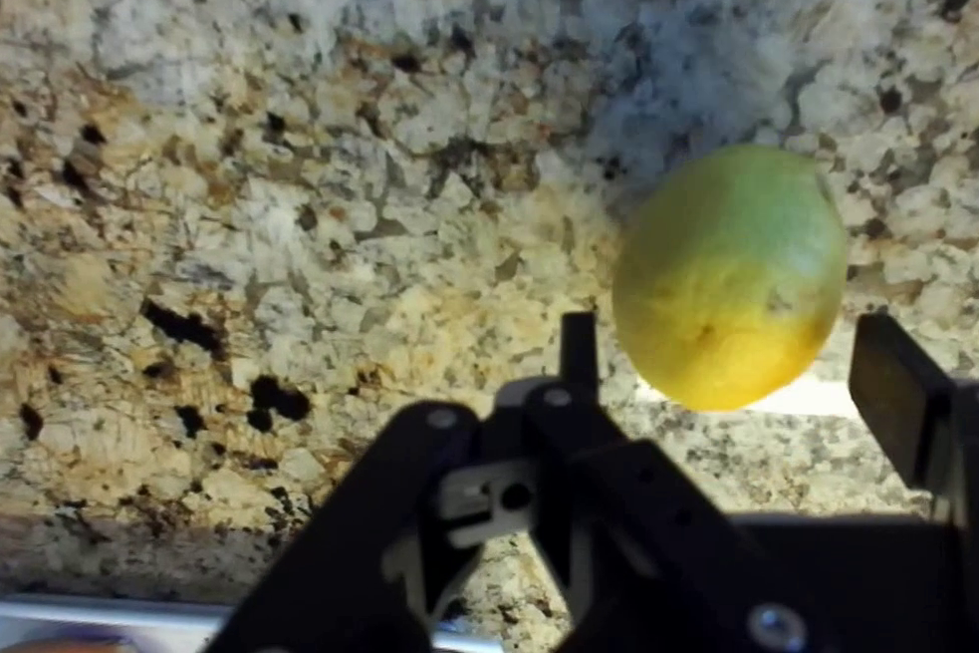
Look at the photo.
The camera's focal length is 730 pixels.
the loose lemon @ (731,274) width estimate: 54 millimeters.
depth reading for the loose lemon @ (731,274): 158 millimeters.
